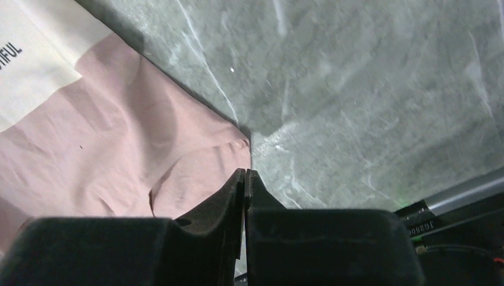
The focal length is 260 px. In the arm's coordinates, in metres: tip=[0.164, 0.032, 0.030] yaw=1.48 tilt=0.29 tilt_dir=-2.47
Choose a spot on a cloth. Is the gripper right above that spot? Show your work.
Cloth: pixel (117, 149)
Going straight down, the gripper lands at: (255, 148)
Error right in the picture ≈ -0.104 m
Error up in the picture ≈ -0.015 m
Picture right, in the arm's axes = (cos(yaw), sin(yaw)) = (cos(1.48), sin(1.48)) = (0.091, 0.996)
Picture up, in the arm's axes = (-sin(yaw), cos(yaw)) = (-0.996, 0.091)
Move = error right × picture right + error up × picture up = -0.104 × (0.091, 0.996) + (-0.015) × (-0.996, 0.091) = (0.005, -0.105) m
Target = tip + move = (0.164, 0.032) + (0.005, -0.105) = (0.169, -0.073) m
Distance to move = √(0.005² + (-0.105)²) = 0.105 m
Lined up (within 0.02 m)? 0.105 ≥ 0.02, so no
